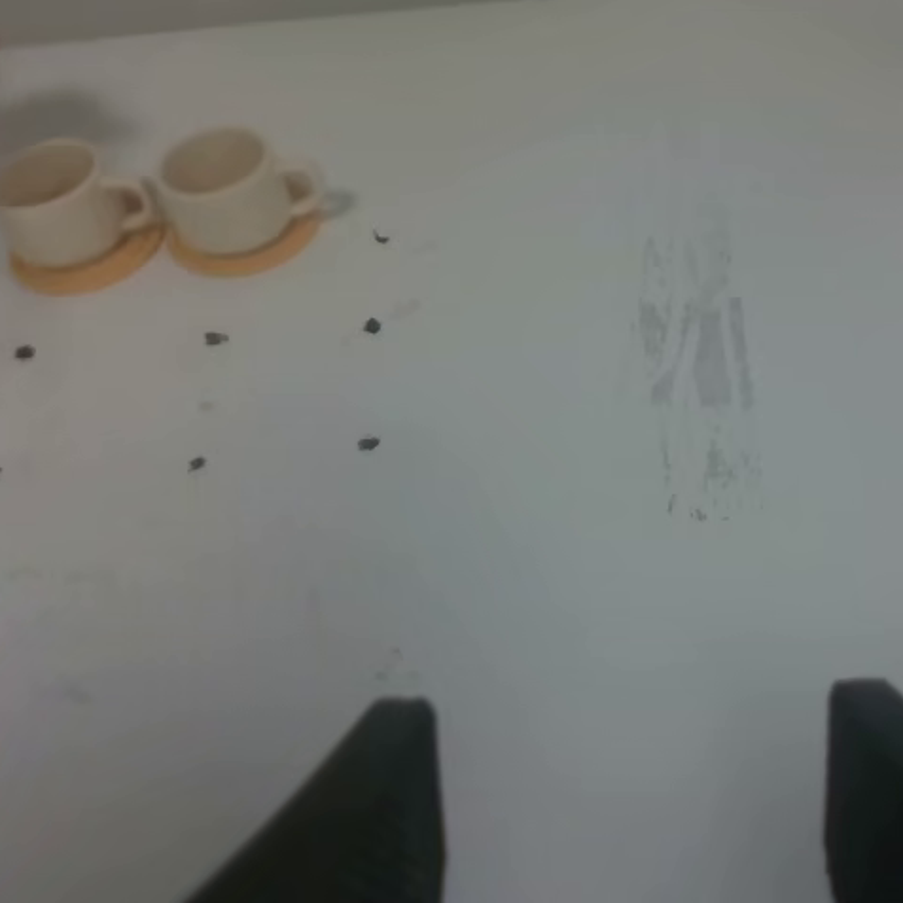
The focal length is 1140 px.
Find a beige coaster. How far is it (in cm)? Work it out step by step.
Position in the image: (141, 245)
Edge pixels: (19, 281), (154, 252)
Size in the image = √((154 − 19)² + (281 − 252)²) = 138 px
Physical size ≈ 6.4 cm
Distance = focal length × physical size ÷ size in the image = 1140 × 6.4 ÷ 138 = 52.9 cm
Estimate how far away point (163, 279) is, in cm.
55.5
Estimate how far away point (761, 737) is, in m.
0.373
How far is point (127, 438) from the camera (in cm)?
48.8
